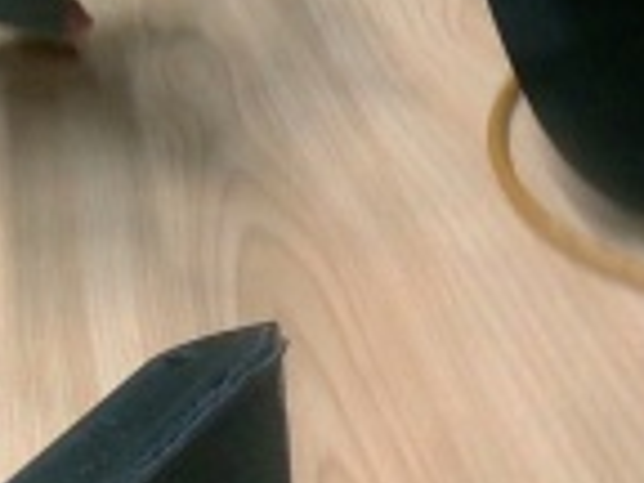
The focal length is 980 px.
Where along the depth axis is the spot at (x=100, y=181), counting from the camera?
Answer: about 0.321m
Need to know the nearer one: the spot at (x=105, y=149) or the spot at (x=614, y=212).
Answer: the spot at (x=614, y=212)
I'd like to know the distance between the spot at (x=614, y=212) and the spot at (x=100, y=181).
Answer: about 0.155m
